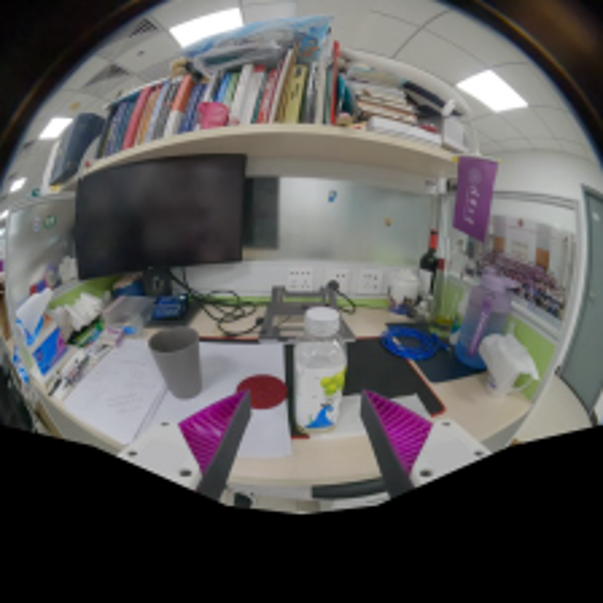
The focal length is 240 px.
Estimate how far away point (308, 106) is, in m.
0.42
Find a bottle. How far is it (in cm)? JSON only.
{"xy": [321, 359], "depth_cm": 25.4}
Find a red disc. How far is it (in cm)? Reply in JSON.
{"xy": [265, 391], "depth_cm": 37.1}
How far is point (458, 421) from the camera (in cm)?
29.2
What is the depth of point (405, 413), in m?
0.11
